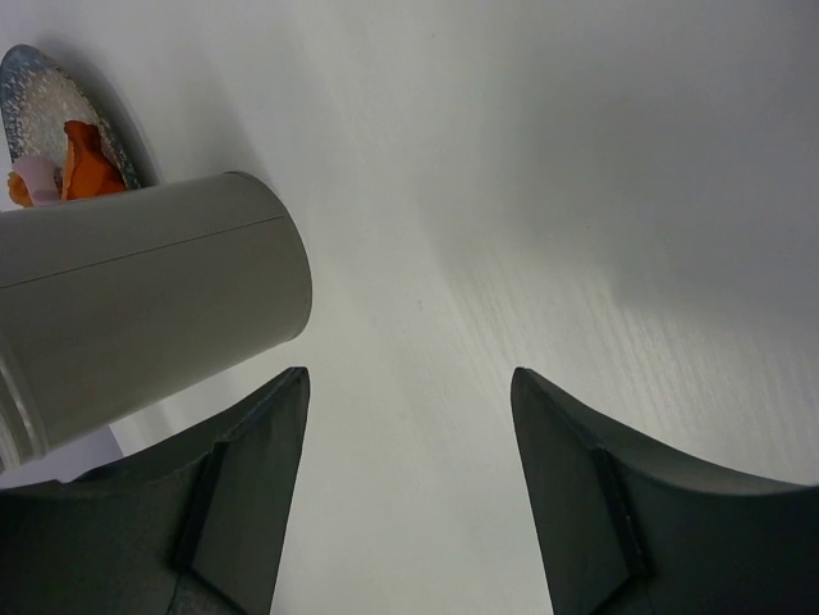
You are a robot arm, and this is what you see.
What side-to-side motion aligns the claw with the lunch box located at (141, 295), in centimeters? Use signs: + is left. +11.4
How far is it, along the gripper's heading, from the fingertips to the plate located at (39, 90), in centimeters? 31.6
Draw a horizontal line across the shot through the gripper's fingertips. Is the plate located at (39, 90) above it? yes
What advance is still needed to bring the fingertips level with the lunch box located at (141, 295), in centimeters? 6.1
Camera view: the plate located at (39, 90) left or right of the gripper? left
